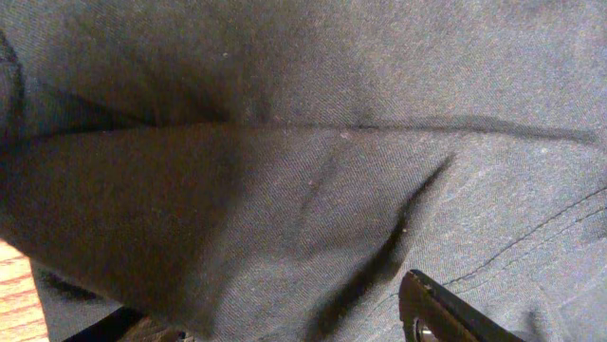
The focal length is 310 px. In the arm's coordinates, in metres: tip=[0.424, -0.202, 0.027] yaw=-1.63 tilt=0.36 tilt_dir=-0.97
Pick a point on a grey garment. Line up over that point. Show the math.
Grey garment: at (391, 151)
Spot straight below the gripper: (297, 271)
Offset right in the image ≈ 0.029 m
Offset up in the image ≈ 0.039 m
Image right, in the arm's axes = (cos(yaw), sin(yaw)) = (cos(-1.63), sin(-1.63)) = (-0.059, -0.998)
Image up, in the arm's axes = (-sin(yaw), cos(yaw)) = (0.998, -0.059)
Move = offset right * image right + offset up * image up = 0.029 * (-0.059, -0.998) + 0.039 * (0.998, -0.059) = (0.037, -0.031) m
New position = tip + move = (0.424, -0.202) + (0.037, -0.031) = (0.461, -0.233) m
Length of the move = sqrt(0.037^2 + (-0.031)^2) = 0.048 m
Lined up already (within 0.02 m)? 0.048 >= 0.02, so no
